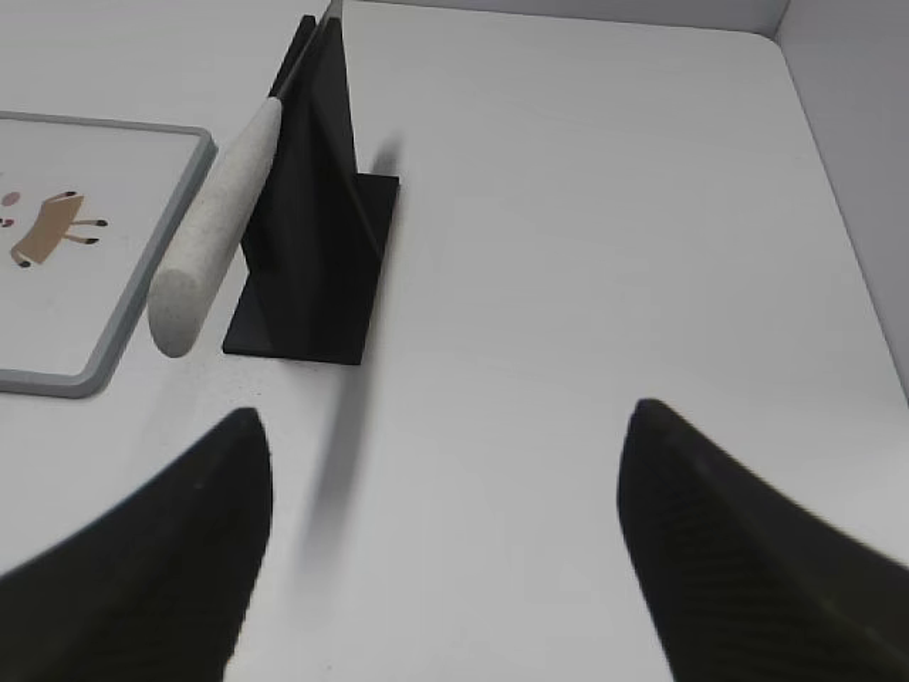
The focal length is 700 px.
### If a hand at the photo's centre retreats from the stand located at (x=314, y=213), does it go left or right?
right

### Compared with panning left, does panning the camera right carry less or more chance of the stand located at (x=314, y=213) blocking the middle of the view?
less

